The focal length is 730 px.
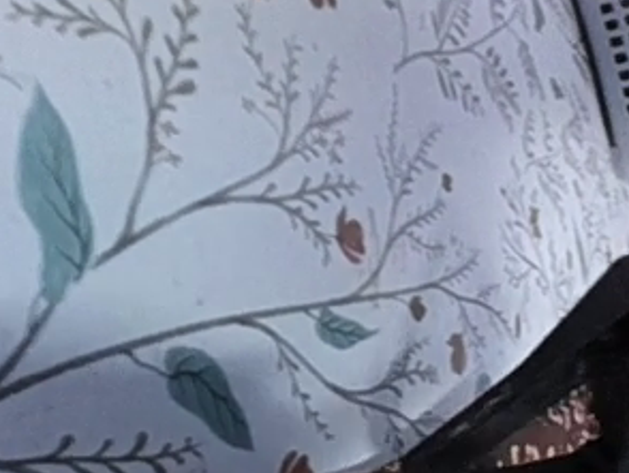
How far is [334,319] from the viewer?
143 millimetres

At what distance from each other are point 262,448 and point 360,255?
5.1cm

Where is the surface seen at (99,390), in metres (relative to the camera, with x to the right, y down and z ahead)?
(-0.029, 0.020, 0.092)

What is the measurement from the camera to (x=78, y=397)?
8.9 centimetres

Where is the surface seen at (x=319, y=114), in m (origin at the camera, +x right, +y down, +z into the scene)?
(0.001, -0.025, 0.152)

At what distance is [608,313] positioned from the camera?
0.496ft

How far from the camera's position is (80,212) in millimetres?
96

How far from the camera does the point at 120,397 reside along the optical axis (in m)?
0.095

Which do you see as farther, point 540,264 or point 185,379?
point 540,264

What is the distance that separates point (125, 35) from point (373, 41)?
0.085m

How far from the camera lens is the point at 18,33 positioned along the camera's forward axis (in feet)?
0.301

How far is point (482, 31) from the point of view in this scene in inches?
10.12

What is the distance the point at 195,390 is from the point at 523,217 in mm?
177

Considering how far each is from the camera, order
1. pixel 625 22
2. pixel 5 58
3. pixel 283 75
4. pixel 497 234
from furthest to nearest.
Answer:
pixel 625 22 → pixel 497 234 → pixel 283 75 → pixel 5 58

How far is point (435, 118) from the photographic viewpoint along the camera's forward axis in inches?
7.99

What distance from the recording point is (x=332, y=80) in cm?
15.9

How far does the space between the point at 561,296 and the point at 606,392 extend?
0.406 ft

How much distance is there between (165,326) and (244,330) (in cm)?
1.8

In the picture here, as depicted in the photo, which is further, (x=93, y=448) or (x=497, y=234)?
(x=497, y=234)

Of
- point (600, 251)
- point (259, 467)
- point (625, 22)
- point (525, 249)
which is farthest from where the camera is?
point (625, 22)

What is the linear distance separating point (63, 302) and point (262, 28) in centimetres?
7.4

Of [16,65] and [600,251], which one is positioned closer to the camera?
[16,65]

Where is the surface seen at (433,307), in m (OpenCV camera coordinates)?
(0.030, 0.017, 0.180)
